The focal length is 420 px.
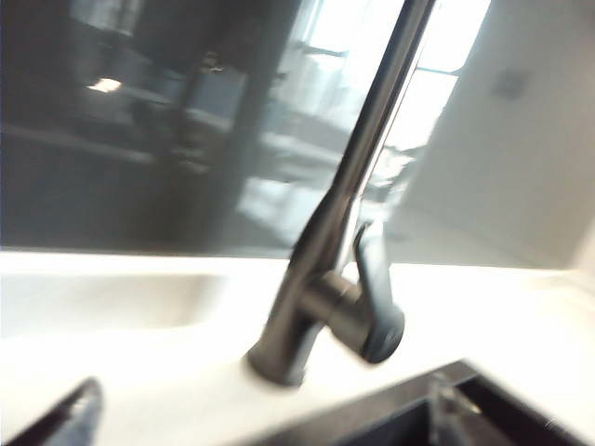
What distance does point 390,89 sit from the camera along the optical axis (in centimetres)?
28.3

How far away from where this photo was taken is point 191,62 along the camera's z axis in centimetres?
28.8

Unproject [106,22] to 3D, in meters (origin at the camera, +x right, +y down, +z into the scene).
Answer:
(-0.115, -0.117, 0.246)

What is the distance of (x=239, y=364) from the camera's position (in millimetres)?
318

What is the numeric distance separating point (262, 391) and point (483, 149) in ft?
1.563

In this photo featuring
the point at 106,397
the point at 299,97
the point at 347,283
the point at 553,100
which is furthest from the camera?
the point at 553,100

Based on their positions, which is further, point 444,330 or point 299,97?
point 444,330

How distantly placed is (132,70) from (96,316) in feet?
0.527

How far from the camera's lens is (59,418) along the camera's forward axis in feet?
0.268

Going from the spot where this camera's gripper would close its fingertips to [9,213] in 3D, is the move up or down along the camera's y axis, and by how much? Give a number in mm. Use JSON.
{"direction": "up", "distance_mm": 44}

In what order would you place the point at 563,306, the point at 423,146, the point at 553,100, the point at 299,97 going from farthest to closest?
the point at 563,306 > the point at 553,100 > the point at 423,146 > the point at 299,97

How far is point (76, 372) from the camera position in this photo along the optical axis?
0.255 meters

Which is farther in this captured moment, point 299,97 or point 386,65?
point 299,97

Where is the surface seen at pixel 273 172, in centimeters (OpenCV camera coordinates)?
(-2.8, -4.6, 37.1)

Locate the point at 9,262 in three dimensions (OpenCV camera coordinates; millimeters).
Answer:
(-167, 22, 239)

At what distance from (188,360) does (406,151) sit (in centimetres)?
33.3

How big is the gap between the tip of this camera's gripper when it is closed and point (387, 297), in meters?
0.170

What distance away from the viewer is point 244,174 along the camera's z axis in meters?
0.349

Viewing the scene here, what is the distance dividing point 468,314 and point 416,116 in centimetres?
31.2

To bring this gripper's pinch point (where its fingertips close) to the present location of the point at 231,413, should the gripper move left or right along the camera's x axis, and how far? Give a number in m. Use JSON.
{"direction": "left", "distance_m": 0.037}

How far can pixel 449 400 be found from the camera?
9.2 cm

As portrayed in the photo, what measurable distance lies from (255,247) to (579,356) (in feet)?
1.714

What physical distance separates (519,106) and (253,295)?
501 millimetres

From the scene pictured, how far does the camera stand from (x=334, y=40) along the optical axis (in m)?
0.361

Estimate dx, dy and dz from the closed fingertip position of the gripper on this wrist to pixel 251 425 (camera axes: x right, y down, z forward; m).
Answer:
(-0.024, 0.085, 0.165)

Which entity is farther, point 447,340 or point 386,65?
point 447,340

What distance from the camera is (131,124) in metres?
0.275
